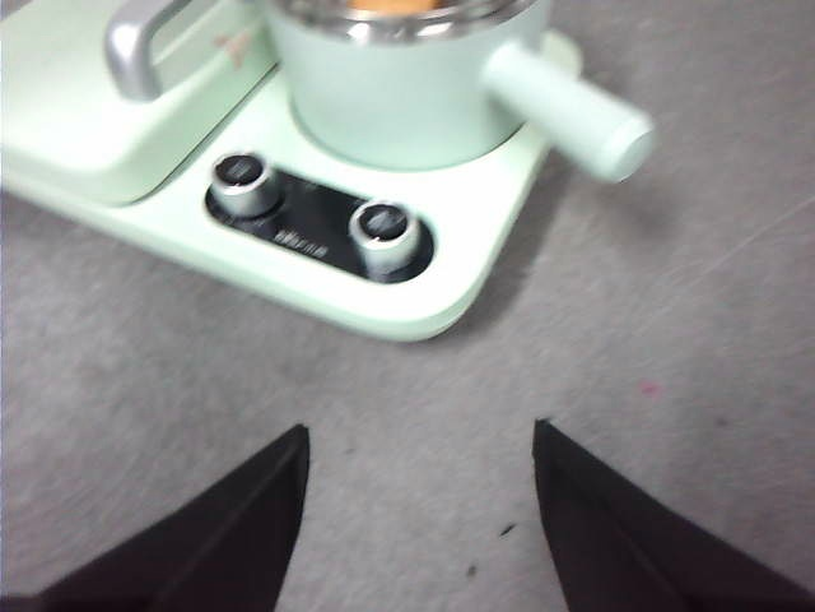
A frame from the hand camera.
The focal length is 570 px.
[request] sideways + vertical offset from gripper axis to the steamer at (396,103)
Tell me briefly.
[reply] 11 millimeters left and 61 millimeters up should do it.
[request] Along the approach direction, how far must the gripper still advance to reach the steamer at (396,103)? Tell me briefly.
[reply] The steamer at (396,103): 199 millimeters.
